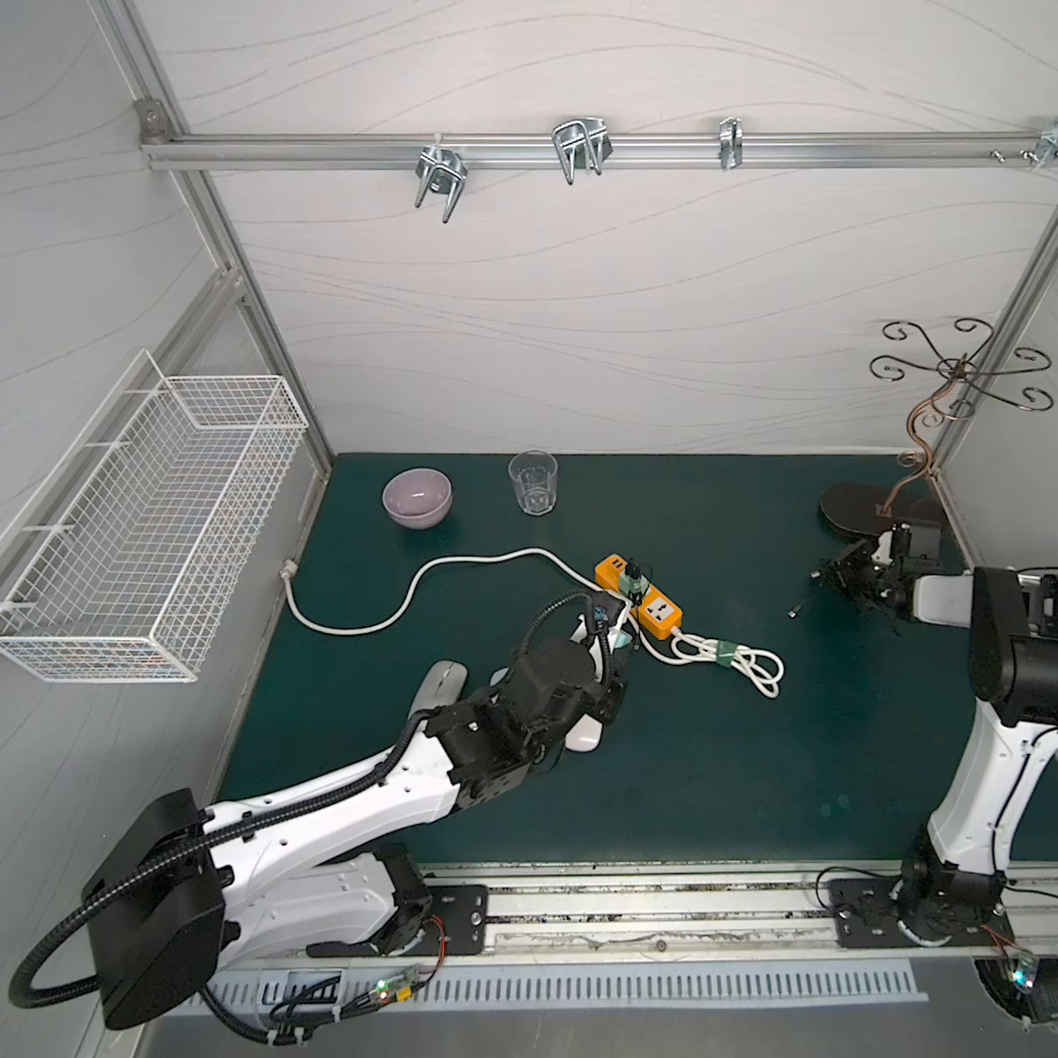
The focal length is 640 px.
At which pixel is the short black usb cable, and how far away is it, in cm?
(795, 614), 101.8 cm
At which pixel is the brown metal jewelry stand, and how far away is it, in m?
(893, 515), 1.139 m
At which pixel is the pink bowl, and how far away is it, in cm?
(417, 498), 113.0 cm
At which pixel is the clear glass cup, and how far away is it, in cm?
(533, 473), 115.9 cm
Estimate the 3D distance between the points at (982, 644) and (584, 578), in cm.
60.1
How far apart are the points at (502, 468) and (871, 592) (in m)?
0.621
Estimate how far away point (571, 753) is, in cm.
87.5
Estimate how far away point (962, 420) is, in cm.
117.1
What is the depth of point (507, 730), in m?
0.598
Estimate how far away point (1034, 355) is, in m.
0.920
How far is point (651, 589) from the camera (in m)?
1.009
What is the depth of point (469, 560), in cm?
106.3
